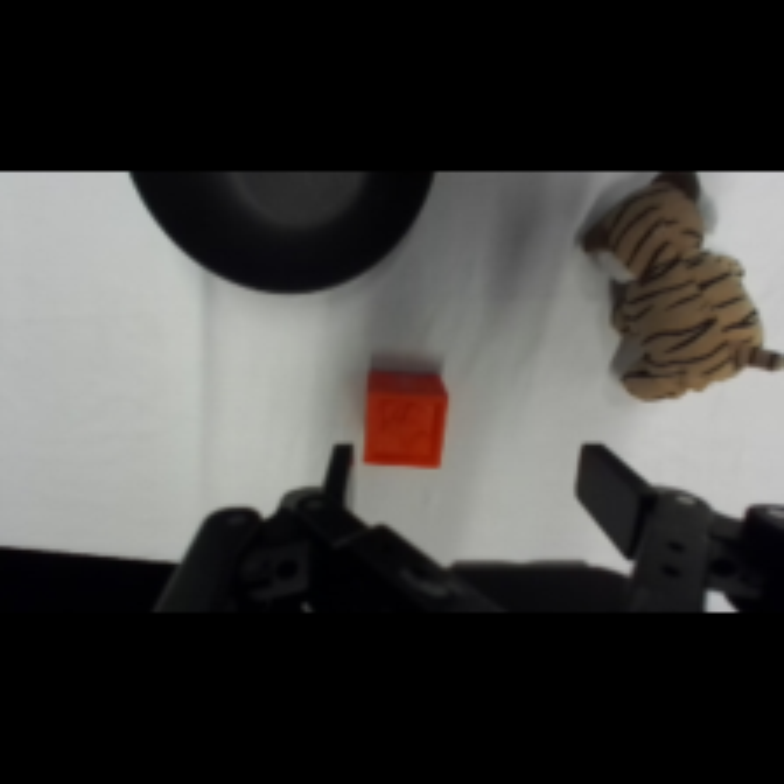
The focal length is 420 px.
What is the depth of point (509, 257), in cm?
30.7
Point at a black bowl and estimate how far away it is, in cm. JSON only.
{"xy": [281, 225], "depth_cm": 29.6}
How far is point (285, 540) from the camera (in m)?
0.100
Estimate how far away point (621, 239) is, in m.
0.262
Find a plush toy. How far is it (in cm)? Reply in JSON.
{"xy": [673, 288], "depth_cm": 25.3}
